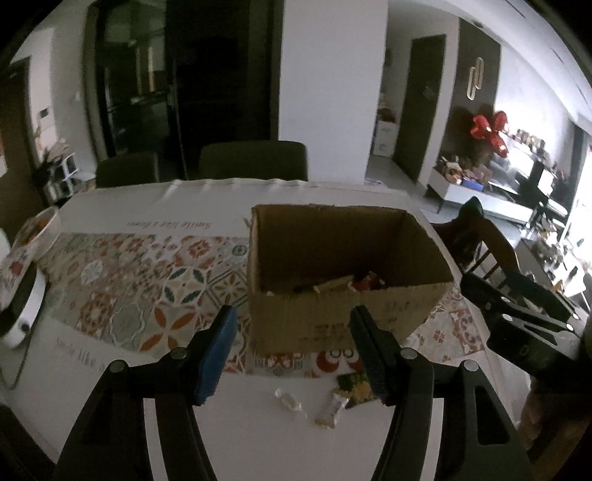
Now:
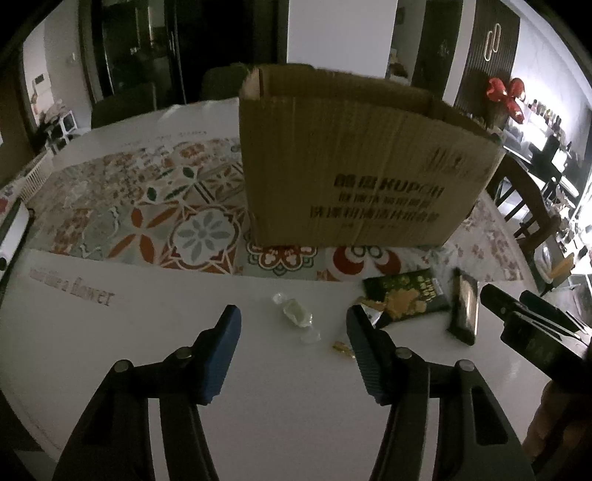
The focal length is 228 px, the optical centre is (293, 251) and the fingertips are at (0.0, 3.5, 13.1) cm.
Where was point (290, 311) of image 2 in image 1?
[286, 400]
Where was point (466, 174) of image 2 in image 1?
[416, 306]
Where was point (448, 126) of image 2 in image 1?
[399, 288]
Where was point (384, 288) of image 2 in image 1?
[352, 382]
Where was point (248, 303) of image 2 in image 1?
[257, 395]
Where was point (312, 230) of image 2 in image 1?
[300, 346]
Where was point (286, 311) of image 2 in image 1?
[283, 401]
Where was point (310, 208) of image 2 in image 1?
[298, 339]
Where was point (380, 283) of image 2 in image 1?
[349, 378]
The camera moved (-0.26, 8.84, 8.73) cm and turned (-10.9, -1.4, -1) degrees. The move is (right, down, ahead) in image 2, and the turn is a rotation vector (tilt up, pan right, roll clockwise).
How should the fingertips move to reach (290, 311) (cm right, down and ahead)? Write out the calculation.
In image 1: (286, 400)
Lens distortion: too large to triangulate
Estimated depth ~ 18.3 cm
Right of the camera = (x - centre x) * depth / focal length = (290 - 293) * 18.3 / 228 = -0.2 cm
Down from the camera = (y - centre y) * depth / focal length = (311 - 251) * 18.3 / 228 = 4.8 cm
Offset = (right, down, depth) - fingertips = (-0.2, 4.8, 18.3) - (0.0, 3.5, 13.1) = (-0.2, 1.3, 5.2) cm
Between the fingers? no
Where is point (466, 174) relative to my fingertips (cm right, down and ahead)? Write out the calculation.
In image 1: (416, 306)
Lens distortion: too large to triangulate
Estimated depth ~ 14.7 cm
Right of the camera ~ 15.0 cm
Down from the camera ~ -6.7 cm
Offset = (right, down, depth) - fingertips = (15.0, -6.7, 14.7) - (0.0, 3.5, 13.1) = (15.0, -10.2, 1.6) cm
Between the fingers? no
